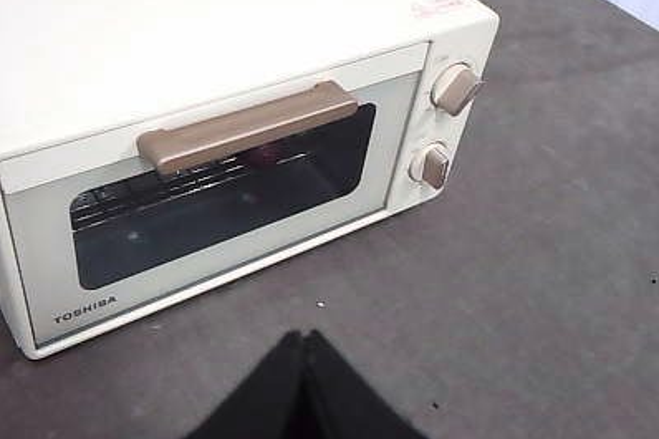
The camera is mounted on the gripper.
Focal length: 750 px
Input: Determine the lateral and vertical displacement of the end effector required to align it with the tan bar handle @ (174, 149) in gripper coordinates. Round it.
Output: left 7 cm, then down 4 cm
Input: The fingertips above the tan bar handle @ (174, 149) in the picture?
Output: no
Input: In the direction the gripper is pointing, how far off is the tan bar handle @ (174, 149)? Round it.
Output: 29 cm
